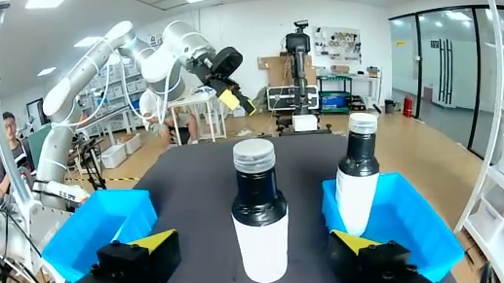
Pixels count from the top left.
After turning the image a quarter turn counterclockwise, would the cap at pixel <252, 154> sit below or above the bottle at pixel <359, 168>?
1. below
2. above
1
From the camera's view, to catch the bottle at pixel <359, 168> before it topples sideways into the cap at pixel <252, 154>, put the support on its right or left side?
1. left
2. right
1
